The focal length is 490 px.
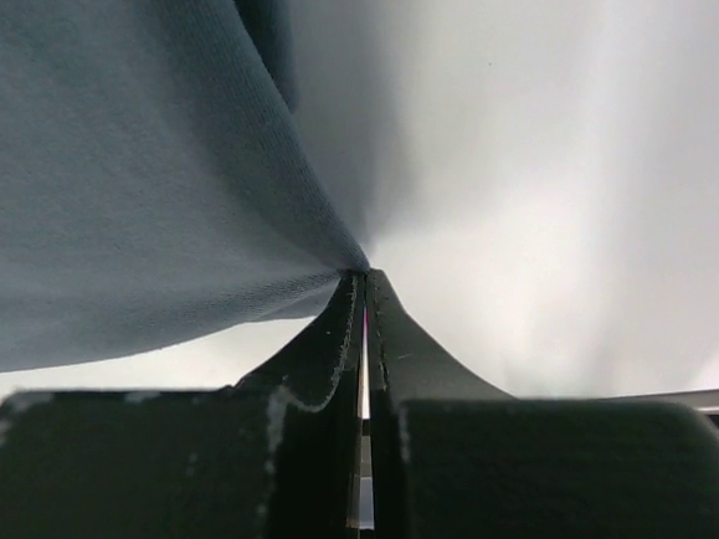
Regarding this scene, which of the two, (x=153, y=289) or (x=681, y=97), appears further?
(x=153, y=289)

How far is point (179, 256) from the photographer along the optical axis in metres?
0.161

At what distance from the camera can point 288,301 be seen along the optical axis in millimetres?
185

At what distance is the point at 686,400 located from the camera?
0.860 feet

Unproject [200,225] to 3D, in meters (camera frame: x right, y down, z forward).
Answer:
(-0.050, -0.015, 0.151)

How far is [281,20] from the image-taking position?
4.31 inches

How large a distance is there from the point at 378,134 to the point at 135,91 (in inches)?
2.43

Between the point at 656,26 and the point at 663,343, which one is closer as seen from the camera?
the point at 656,26

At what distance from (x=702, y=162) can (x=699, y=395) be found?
17.5cm

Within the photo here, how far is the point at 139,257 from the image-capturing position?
0.525 feet

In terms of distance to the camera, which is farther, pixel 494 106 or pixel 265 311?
pixel 265 311

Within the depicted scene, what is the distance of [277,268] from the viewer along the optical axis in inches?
6.61

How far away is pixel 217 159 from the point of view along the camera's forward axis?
131 millimetres

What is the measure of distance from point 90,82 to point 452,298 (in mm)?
137

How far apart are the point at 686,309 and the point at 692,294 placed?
11 millimetres

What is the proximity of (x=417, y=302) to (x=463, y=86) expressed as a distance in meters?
0.090

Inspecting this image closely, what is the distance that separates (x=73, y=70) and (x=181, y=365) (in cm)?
15.0

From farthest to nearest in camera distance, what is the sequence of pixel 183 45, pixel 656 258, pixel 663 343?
pixel 663 343 → pixel 656 258 → pixel 183 45

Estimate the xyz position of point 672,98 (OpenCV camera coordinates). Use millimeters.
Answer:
(82, -45, 127)

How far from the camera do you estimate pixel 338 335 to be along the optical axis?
9.9 centimetres

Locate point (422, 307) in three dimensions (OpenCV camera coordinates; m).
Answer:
(0.024, 0.014, 0.194)

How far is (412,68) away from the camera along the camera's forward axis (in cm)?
12.0

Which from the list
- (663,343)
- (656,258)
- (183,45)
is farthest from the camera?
(663,343)
